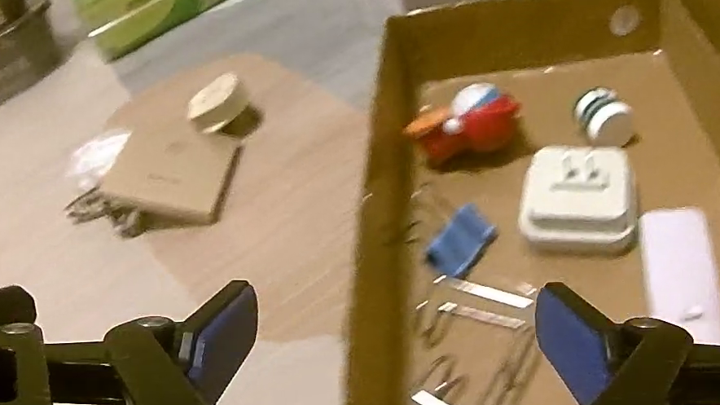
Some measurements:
1. Which side of the image centre is crowded by the shallow cardboard box at <545, 48>, left or right?
right
2. Looking at a transparency of this image from the side where it reads correctly, is the shallow cardboard box at <545, 48> to the left or right?
right
